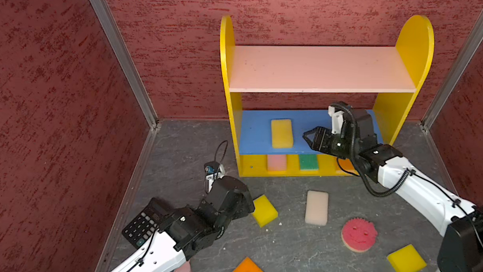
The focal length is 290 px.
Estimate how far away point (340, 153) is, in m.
0.739
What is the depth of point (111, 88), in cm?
96.8
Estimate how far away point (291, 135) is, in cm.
96.6
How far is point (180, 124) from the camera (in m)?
1.230
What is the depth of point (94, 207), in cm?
88.0
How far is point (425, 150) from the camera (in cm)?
115.9
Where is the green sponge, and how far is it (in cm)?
(306, 162), 106.3 cm
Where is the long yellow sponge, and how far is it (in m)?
(281, 129), 0.988 m
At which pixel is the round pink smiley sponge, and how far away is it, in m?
(358, 234), 0.883 m
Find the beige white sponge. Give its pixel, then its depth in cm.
(316, 213), 94.2 cm
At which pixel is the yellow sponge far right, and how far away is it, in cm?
(407, 260), 85.5 cm
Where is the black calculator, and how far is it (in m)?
(154, 207), 0.946 m
